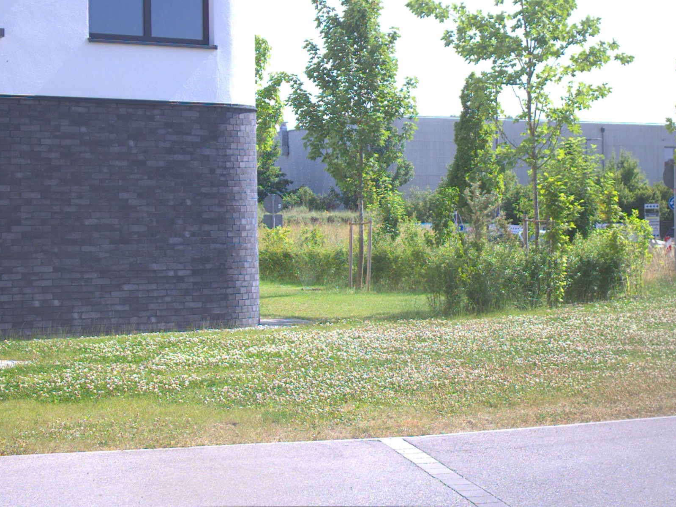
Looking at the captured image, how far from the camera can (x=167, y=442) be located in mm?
9378

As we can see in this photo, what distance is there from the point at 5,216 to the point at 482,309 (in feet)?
21.6

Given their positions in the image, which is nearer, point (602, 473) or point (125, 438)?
point (602, 473)

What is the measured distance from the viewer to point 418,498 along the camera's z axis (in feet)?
25.9

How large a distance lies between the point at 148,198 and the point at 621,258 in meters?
7.43

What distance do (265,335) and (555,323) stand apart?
3.52 m

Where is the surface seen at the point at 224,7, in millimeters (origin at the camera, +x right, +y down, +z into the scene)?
(-1454, -3129, 18534)

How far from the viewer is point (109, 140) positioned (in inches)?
695

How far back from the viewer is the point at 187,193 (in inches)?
717

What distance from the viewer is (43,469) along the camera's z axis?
28.0ft

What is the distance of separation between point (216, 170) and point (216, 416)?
328 inches

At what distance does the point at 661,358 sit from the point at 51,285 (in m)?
7.58

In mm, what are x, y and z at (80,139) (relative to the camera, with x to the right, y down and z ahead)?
(-3123, -1371, 17473)

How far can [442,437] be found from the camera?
9.91 m

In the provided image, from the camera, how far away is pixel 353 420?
10246mm

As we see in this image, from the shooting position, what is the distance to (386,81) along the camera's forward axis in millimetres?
27943

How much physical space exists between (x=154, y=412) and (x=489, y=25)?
41.4 ft

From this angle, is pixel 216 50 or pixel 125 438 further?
pixel 216 50

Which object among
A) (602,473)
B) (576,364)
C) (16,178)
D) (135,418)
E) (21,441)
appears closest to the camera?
(602,473)

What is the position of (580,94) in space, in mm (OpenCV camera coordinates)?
(3506, -2274, 20959)

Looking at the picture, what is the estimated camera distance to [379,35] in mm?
28199

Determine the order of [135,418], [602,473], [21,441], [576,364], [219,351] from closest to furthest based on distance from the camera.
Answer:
[602,473], [21,441], [135,418], [576,364], [219,351]
